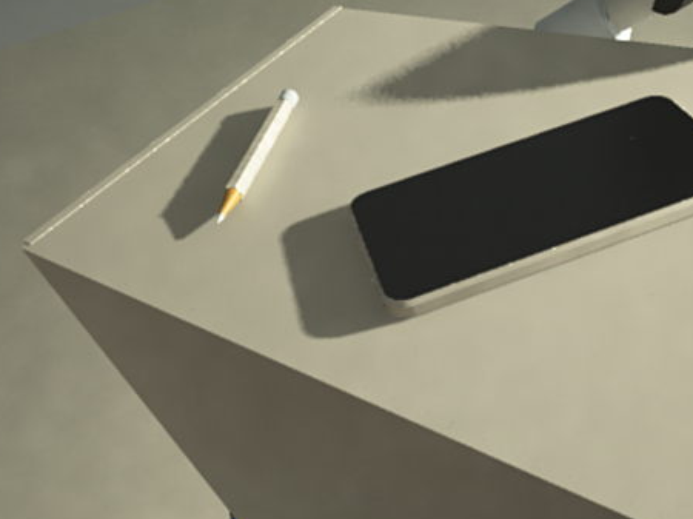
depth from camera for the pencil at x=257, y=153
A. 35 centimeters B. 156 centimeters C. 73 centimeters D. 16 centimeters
A
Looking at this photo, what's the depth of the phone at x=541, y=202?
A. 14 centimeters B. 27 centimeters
B
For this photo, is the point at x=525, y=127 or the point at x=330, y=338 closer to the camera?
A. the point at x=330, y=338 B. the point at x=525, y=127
A
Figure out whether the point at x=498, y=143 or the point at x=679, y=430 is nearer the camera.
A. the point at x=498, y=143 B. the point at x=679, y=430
B
